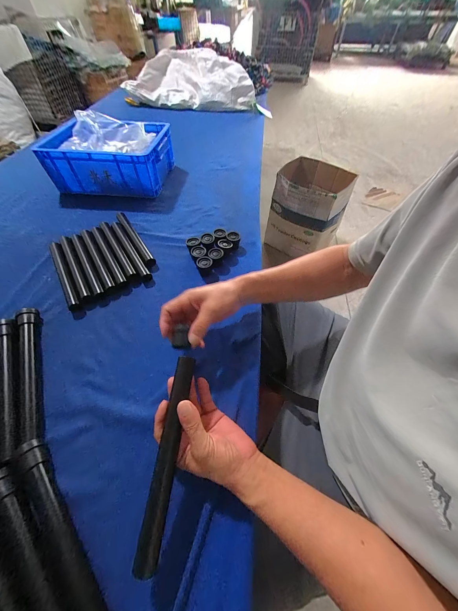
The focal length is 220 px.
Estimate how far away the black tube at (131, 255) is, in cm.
54.2
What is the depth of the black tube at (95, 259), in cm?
51.9
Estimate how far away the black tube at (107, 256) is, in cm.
52.7
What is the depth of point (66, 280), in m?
0.48
